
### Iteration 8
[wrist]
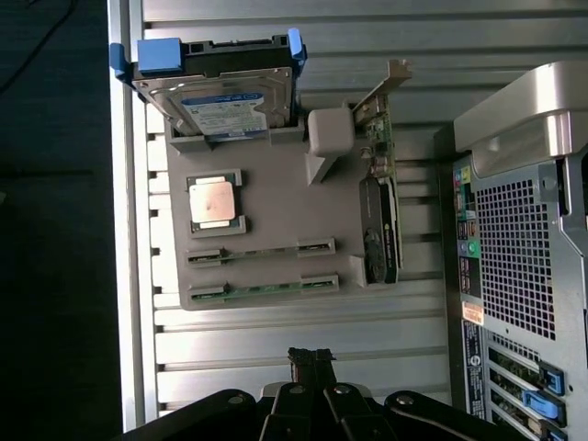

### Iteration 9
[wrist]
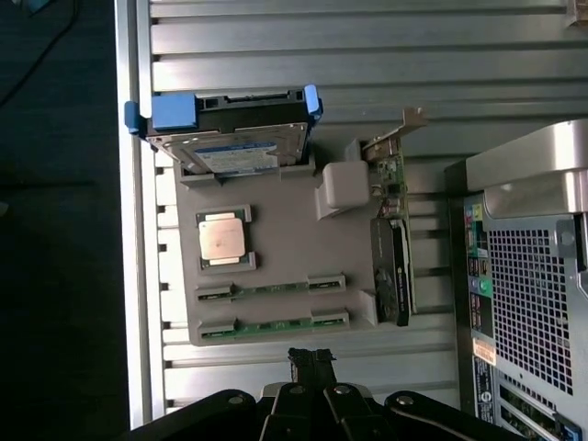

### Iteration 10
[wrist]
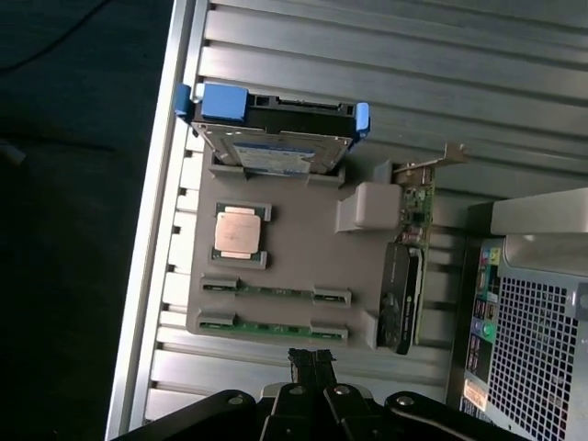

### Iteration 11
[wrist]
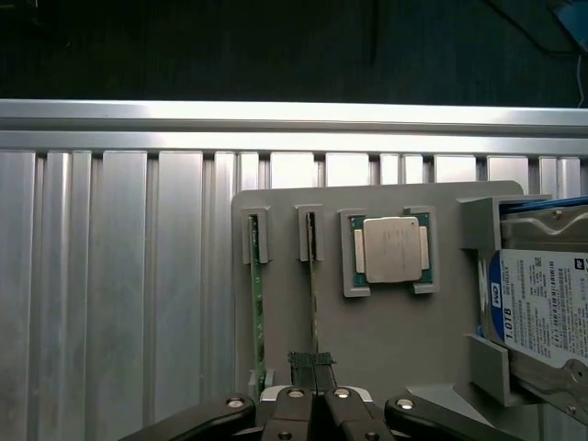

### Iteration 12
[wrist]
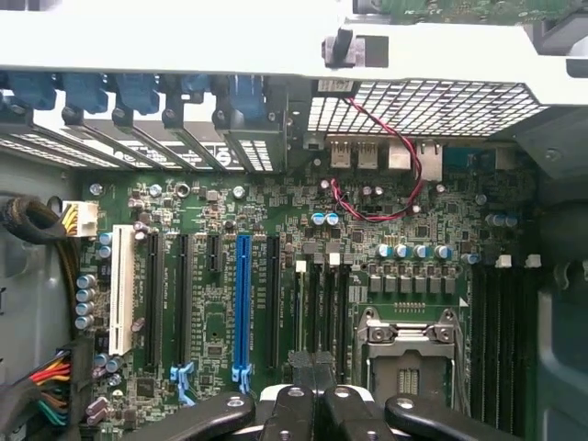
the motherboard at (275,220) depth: 256 mm.
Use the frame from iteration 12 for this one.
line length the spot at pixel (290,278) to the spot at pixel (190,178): 100 mm.
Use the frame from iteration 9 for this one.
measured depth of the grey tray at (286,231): 366 mm.
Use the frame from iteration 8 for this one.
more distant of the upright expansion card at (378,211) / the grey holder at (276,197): The grey holder.
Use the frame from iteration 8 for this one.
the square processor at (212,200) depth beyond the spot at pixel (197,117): 64 mm.
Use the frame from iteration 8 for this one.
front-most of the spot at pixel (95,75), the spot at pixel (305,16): The spot at pixel (305,16).
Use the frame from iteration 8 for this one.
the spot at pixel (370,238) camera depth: 326 mm.
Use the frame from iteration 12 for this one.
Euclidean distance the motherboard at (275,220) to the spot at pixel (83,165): 134 mm.
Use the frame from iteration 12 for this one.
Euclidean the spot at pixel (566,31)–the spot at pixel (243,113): 262 mm.
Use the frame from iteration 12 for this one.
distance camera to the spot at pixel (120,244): 242 mm.
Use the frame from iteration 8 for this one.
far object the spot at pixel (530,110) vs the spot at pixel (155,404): The spot at pixel (155,404).
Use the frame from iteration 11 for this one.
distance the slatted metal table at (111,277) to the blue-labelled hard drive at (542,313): 265 mm.
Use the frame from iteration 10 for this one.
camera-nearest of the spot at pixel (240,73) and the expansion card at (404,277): The expansion card at (404,277).
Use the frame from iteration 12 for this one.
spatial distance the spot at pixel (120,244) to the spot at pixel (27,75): 131 mm.
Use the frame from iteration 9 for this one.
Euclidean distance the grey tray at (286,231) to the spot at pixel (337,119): 129 mm.
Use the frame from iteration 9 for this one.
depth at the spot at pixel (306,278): 364 mm.
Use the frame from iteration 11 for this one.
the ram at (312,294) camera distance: 229 mm.
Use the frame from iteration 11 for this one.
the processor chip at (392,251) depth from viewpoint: 237 mm.
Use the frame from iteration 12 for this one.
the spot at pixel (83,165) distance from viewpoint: 240 mm.
